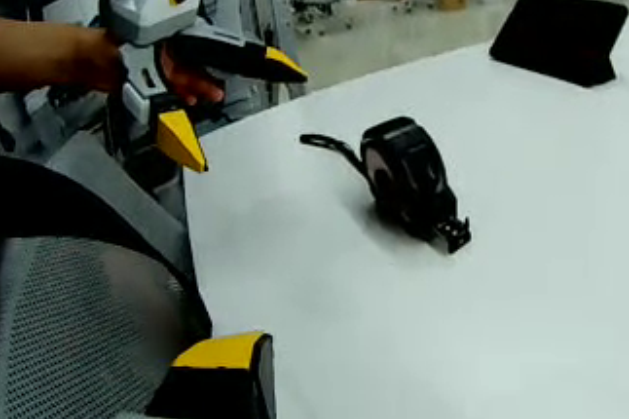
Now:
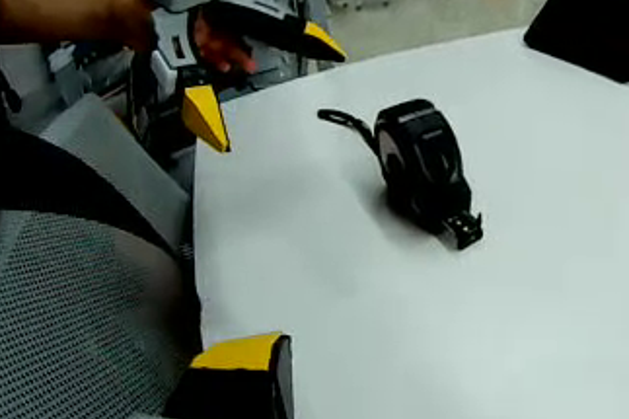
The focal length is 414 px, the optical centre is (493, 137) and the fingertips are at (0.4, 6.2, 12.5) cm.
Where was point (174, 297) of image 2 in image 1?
[180, 329]
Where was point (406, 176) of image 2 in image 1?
[394, 189]
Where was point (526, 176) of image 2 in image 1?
[505, 182]
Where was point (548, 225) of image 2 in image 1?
[530, 225]
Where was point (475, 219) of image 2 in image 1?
[463, 223]
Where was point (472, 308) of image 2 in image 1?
[467, 306]
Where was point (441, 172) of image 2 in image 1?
[427, 183]
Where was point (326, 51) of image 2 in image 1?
[289, 74]
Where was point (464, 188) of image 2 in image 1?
[450, 196]
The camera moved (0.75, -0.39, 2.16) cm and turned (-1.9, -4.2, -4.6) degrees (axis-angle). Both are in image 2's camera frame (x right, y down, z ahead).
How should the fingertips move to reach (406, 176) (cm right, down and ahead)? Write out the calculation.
In image 1: (394, 189)
Lens distortion: too large to triangulate
Depth ≈ 29.7 cm
Right of the camera ≈ -6.4 cm
Down from the camera ≈ 2.8 cm
From the fingertips = (right, down, depth) − fingertips = (-6.4, 2.8, 29.7) − (0.4, 6.2, 12.5) = (-6.8, -3.4, 17.2) cm
Would the fingertips close on that exact spot? no
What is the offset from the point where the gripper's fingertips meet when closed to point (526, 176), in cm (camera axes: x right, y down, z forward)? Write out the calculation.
In image 1: (505, 182)
Lens distortion: small
Without the rotation = (505, 182) rotated by (1.9, 4.2, 4.6) degrees = (532, 170)
Parallax in x = 532 − 526 = 6 px, too small to triangulate
Depth ≈ 36.5 cm
Right of the camera = (x − centre x) × depth / focal length = (526 − 493) × 36.5 / 414 = 2.9 cm
Down from the camera = (y − centre y) × depth / focal length = (176 − 137) × 36.5 / 414 = 3.4 cm
From the fingertips = (right, down, depth) − fingertips = (2.9, 3.4, 36.5) − (0.4, 6.2, 12.5) = (2.5, -2.8, 24.0) cm
Would the fingertips close on that exact spot? no
